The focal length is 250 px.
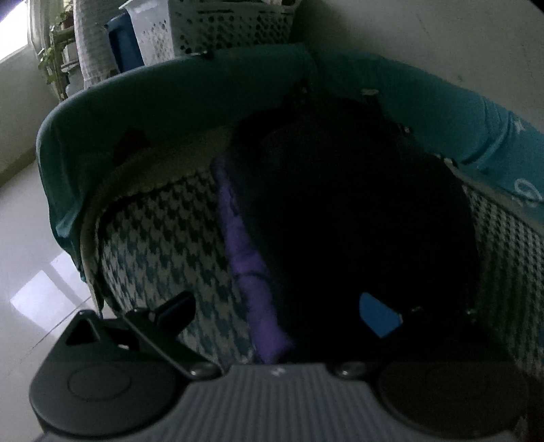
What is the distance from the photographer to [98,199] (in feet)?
0.900

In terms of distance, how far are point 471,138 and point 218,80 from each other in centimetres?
49.7

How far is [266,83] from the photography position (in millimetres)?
450

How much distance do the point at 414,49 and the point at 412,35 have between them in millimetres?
38

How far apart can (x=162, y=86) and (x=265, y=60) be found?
0.760 feet

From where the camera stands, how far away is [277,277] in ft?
0.535

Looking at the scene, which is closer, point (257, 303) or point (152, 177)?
point (257, 303)

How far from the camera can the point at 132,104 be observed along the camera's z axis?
279mm

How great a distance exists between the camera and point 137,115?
0.959ft

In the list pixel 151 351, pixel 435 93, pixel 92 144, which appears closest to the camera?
pixel 151 351

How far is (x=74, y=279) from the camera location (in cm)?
59.7

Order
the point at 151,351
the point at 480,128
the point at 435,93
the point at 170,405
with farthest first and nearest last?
1. the point at 435,93
2. the point at 480,128
3. the point at 151,351
4. the point at 170,405

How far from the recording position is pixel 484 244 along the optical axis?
27.4 cm

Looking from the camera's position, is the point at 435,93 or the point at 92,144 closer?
the point at 92,144

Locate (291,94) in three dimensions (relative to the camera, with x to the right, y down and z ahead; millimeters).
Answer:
(33, -312, 518)

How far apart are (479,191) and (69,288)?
1.108m

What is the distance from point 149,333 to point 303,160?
0.179 metres

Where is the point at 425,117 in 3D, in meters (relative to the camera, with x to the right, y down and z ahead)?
(0.309, -0.233, 0.415)

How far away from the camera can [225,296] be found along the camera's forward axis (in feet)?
0.730

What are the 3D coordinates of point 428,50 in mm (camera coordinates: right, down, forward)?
(353, -418, 390)

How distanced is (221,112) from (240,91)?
0.058 metres

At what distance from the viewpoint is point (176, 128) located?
1.167ft

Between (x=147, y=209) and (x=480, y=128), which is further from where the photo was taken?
(x=480, y=128)
